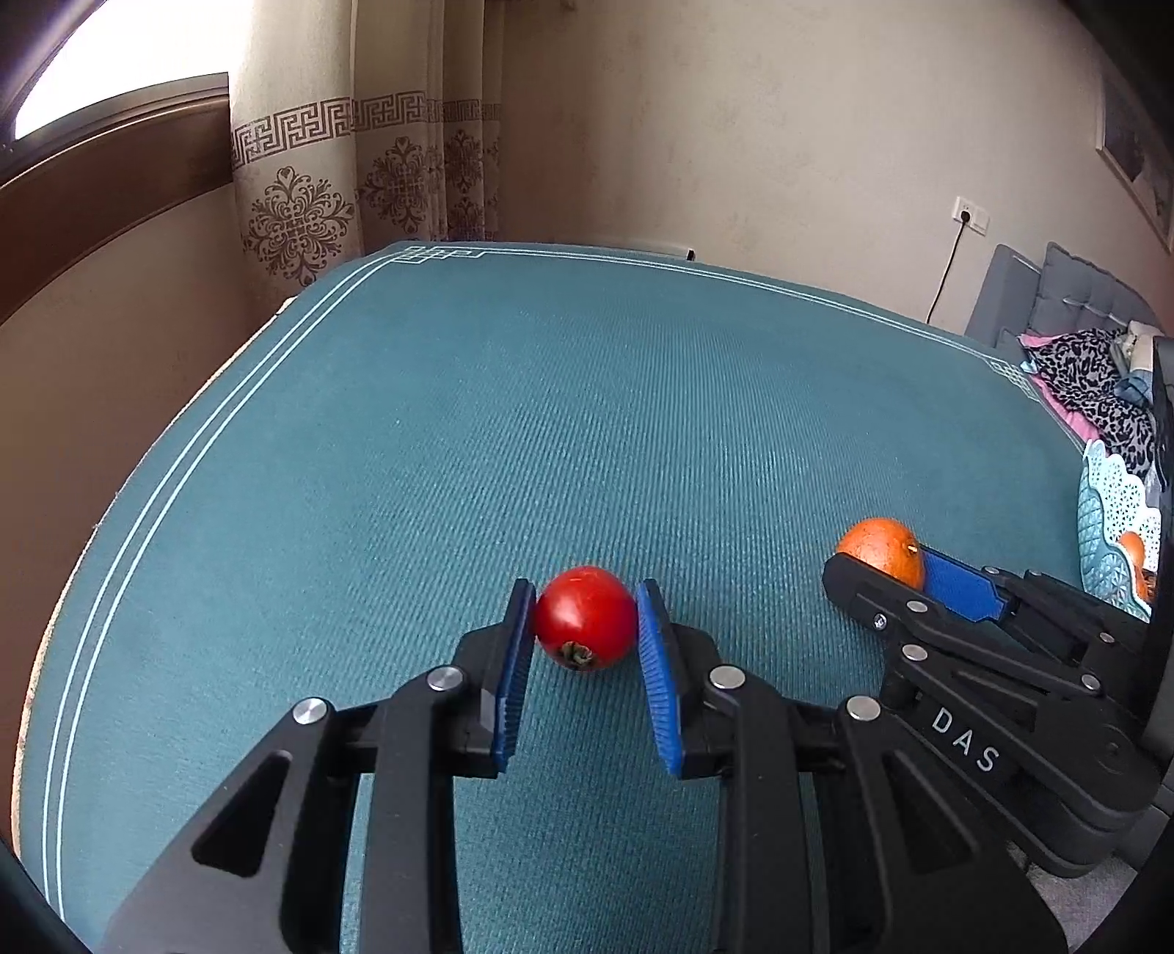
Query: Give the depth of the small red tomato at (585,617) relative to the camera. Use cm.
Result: 11.2
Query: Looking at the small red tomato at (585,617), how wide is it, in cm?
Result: 2.8
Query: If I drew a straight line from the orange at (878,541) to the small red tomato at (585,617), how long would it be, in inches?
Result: 4.4
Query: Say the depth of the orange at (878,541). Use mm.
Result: 139
